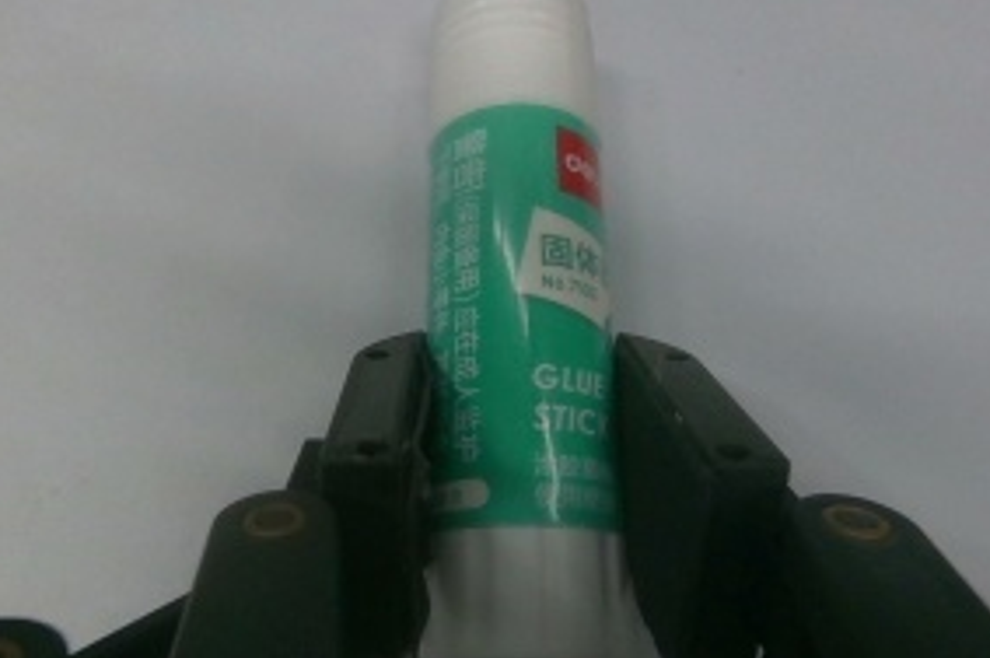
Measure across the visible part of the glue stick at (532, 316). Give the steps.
Physical span ≈ 2.0 cm
Endpoints: (431, 314), (606, 318)
Span in pixels = √((606 − 431)² + (318 − 314)²) = 175 px
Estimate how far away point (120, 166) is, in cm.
12.8
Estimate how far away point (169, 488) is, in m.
0.109
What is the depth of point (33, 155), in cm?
12.8
